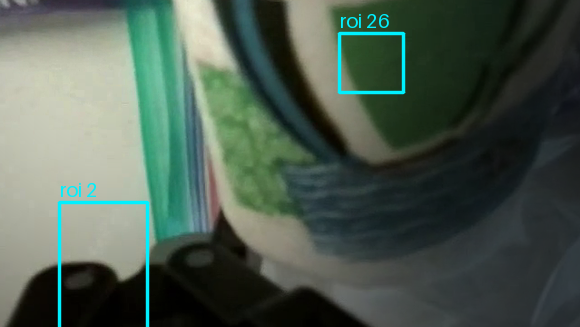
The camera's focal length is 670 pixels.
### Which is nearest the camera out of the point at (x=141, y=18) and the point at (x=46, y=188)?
The point at (x=141, y=18)

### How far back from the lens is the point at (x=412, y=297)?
189mm

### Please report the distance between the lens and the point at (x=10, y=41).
158mm

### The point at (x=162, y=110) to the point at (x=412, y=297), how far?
87mm

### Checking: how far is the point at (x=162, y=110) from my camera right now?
164mm

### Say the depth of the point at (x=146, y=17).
153mm

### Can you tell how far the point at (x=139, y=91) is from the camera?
162mm

